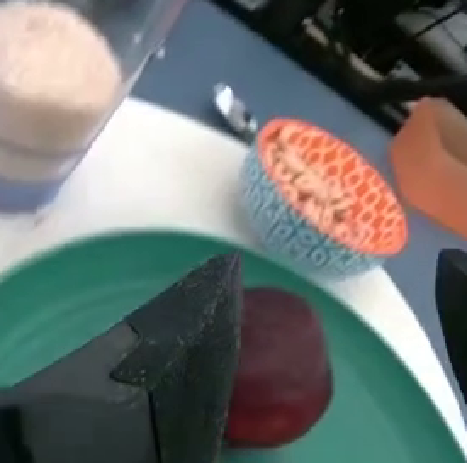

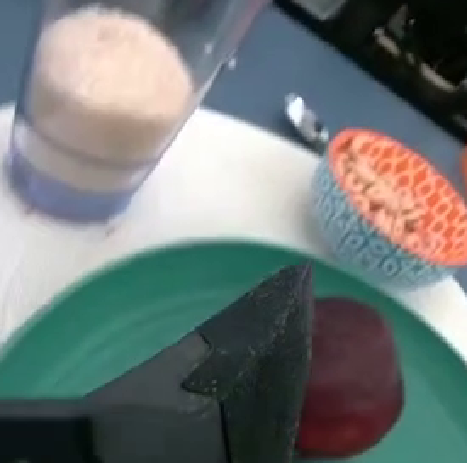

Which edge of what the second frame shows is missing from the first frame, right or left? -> left
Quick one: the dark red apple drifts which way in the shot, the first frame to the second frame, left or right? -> right
